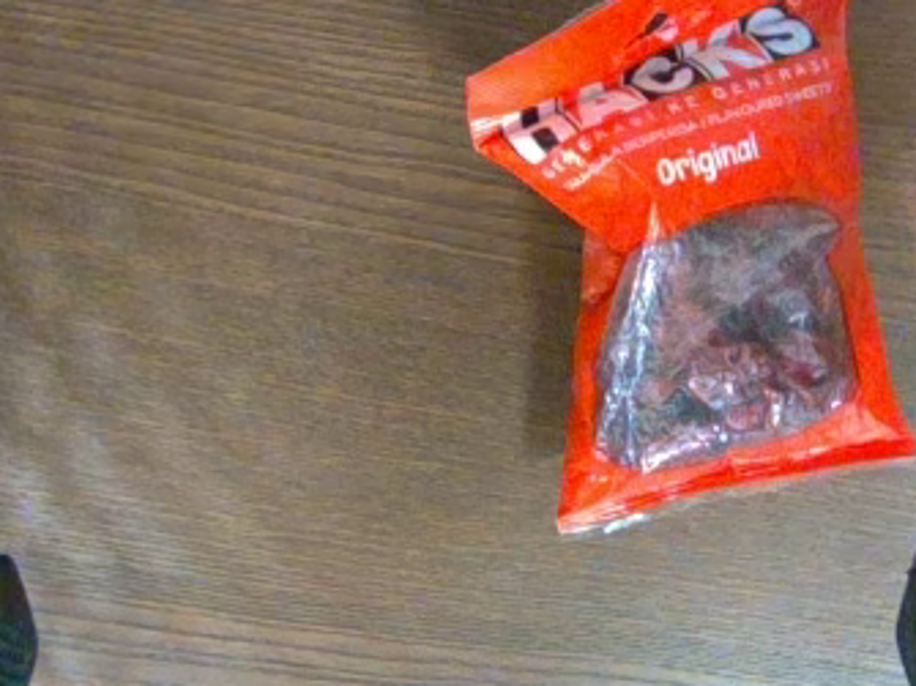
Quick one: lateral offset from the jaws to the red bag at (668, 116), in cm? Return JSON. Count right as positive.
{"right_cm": 5.0}
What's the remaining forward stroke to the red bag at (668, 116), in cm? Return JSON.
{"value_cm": 14.9}
